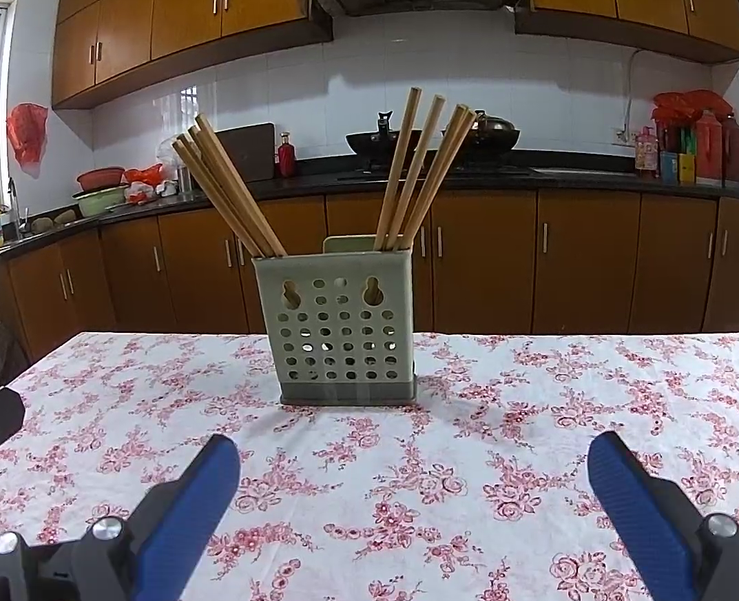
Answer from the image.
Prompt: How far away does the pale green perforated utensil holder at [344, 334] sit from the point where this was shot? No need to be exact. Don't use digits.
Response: thirty-five centimetres

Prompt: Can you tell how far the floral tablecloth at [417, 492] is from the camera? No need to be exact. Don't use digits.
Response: twenty-six centimetres

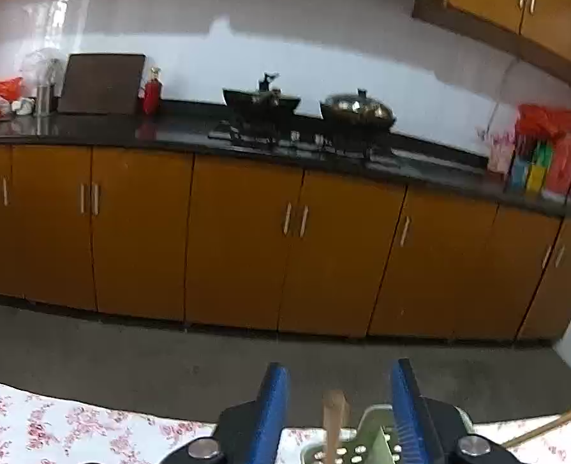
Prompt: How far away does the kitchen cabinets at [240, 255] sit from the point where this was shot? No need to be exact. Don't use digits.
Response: one hundred forty-one centimetres

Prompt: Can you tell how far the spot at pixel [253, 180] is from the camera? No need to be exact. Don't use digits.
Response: one hundred thirty-one centimetres

